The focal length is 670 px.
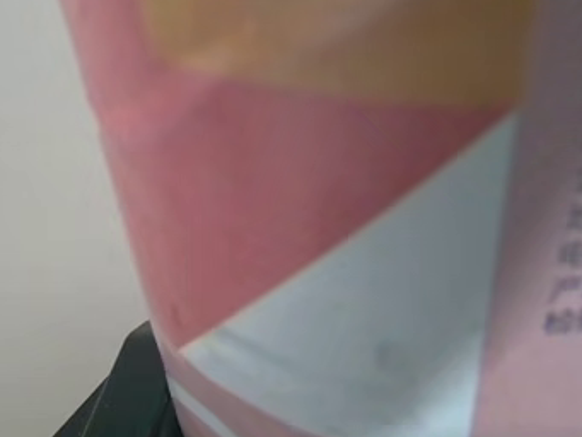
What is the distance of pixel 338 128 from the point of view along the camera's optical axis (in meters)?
0.046

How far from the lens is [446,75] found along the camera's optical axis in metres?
0.042

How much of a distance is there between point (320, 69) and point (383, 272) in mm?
15

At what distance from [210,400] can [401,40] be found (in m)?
0.032

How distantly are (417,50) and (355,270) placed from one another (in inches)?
0.65

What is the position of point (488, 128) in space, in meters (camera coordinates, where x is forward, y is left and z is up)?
(0.043, -0.013, 0.006)

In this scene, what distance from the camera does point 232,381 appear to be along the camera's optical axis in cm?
5.4

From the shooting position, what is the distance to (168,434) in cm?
6.2

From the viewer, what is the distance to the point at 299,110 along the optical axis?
0.151 feet

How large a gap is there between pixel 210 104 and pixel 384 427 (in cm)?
2.7

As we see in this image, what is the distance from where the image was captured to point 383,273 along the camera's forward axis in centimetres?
5.0

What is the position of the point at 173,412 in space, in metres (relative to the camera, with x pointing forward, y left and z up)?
(0.064, 0.011, -0.019)

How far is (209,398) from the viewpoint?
2.19 inches

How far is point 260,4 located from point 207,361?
0.028 metres

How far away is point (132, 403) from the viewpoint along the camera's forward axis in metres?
0.065

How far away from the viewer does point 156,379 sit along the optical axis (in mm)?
67

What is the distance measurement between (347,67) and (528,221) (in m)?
0.016

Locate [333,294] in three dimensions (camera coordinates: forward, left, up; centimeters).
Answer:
(5.1, -0.3, -0.6)
